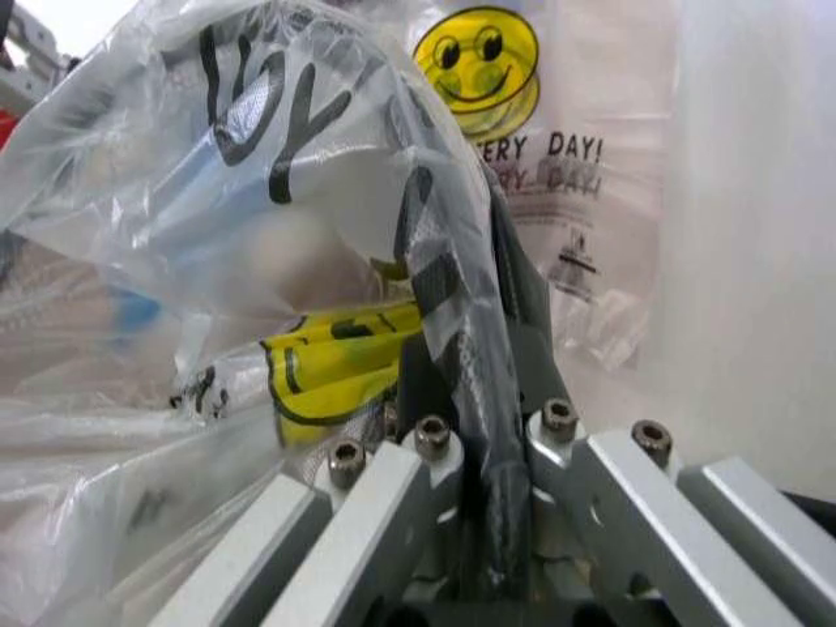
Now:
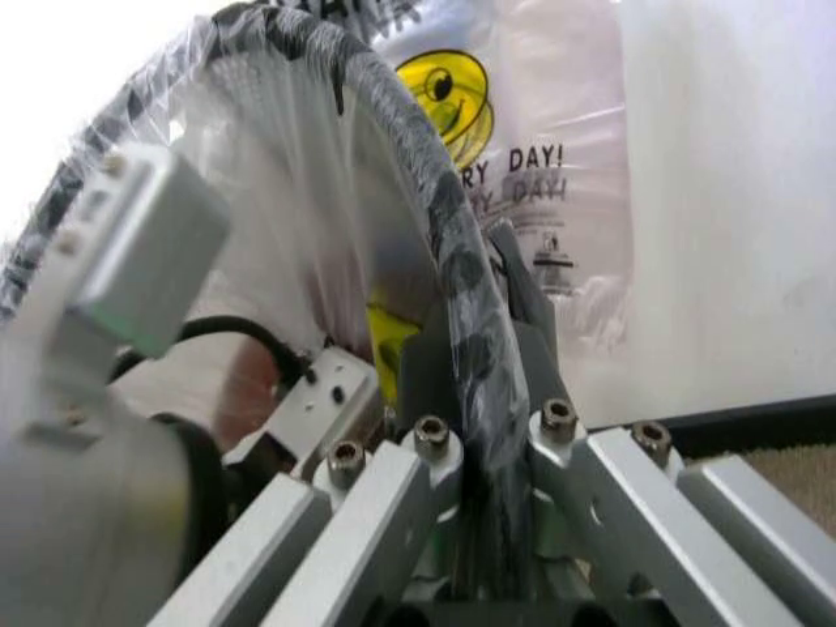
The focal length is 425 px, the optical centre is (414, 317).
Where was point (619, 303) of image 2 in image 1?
[633, 326]
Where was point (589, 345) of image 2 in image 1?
[599, 360]
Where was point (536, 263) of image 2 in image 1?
[561, 257]
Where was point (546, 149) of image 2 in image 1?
[586, 141]
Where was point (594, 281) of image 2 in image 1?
[614, 295]
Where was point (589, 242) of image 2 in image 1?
[615, 252]
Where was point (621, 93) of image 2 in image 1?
[668, 100]
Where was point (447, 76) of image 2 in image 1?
[498, 36]
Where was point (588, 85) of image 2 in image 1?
[637, 82]
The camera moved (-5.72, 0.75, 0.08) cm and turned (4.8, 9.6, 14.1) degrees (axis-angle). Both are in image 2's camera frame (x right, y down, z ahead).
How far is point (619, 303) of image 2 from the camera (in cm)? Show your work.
Match in image 1: (633, 326)
Lens distortion: small
Without the rotation = (633, 326) rotated by (-4.8, -9.6, -14.1) degrees = (550, 318)
Disparity in x = 550 - 619 = -69 px
Pixels from centre = 550 - 414 = 136 px
Depth = (focal length * move right - pixels from centre * move ahead) / disparity = (425 * (-5.72) - 136 * 0.08) / (-69) = (-2431 - 10.88) / (-69) = -2441.88 / (-69) = 35.4 cm
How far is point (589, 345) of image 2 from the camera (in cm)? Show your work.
Match in image 1: (599, 360)
Lens distortion: small, but non-square pixels can throw off triangulation
Depth by eye ≈ 38.3 cm
